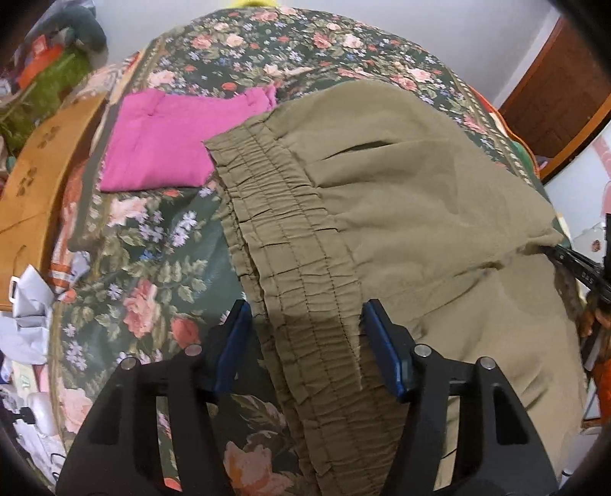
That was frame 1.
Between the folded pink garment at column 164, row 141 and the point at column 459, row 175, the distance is 35.0 centimetres.
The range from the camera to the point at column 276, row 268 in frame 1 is 11.6 centimetres.
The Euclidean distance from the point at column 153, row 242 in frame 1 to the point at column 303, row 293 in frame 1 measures 19.3 centimetres.
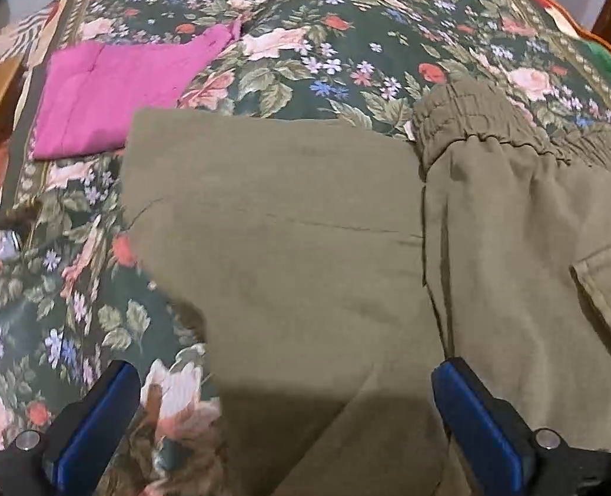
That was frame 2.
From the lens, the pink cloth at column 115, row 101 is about 31.9 centimetres away.
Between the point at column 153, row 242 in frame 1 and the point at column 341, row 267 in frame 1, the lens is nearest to the point at column 341, row 267 in frame 1.
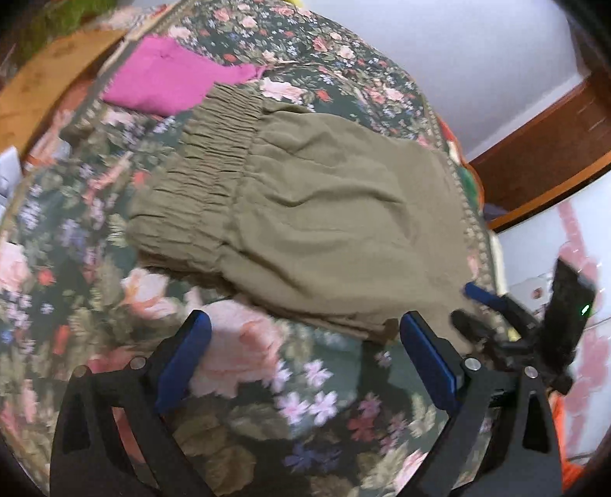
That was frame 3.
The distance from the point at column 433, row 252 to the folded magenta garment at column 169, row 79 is 43.7 centimetres.
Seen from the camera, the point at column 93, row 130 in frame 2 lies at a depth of 30.2 centimetres.
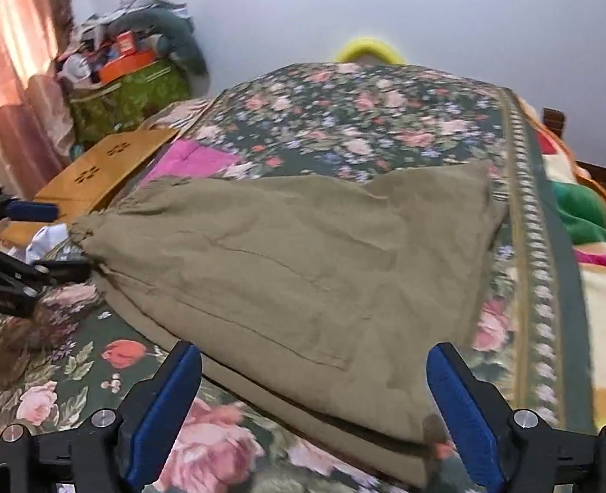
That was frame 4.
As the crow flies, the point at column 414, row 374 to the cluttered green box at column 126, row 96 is 171.2 centimetres.
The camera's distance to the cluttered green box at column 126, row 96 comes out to 140.1 centimetres.
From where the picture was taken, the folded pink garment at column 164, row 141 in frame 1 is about 23.5 centimetres away.
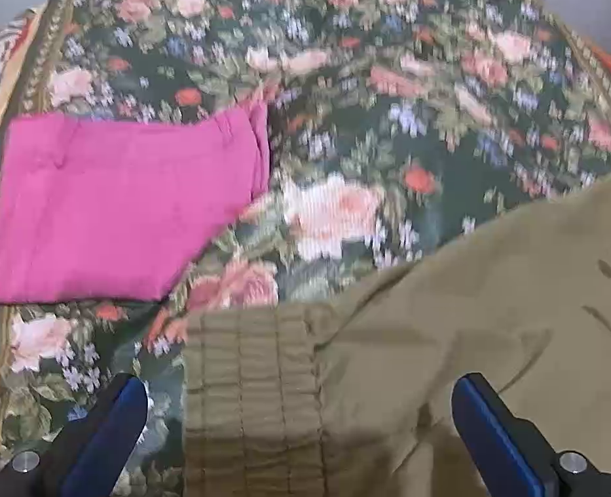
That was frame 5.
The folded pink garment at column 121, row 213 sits 29.0 centimetres from the camera.
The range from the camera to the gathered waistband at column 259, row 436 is 13.0 centimetres.
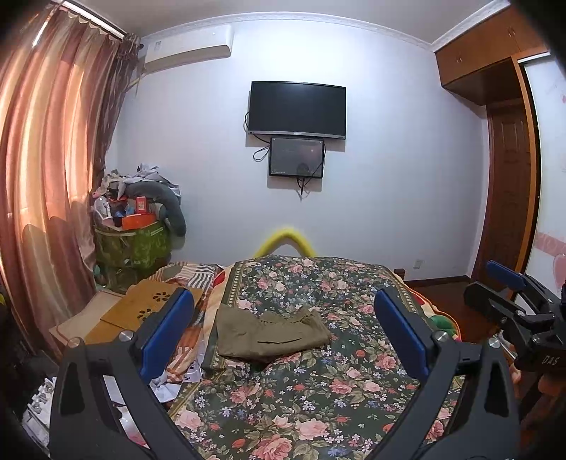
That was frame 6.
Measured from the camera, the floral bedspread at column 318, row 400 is 31.6 centimetres away.
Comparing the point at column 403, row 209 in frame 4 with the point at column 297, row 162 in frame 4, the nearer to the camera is the point at column 403, row 209 in frame 4.
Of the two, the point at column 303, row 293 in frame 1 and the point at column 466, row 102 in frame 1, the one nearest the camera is the point at column 303, row 293 in frame 1.
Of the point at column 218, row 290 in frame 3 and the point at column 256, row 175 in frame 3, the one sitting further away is the point at column 256, row 175 in frame 3.
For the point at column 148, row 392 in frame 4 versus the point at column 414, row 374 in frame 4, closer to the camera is the point at column 148, row 392 in frame 4.
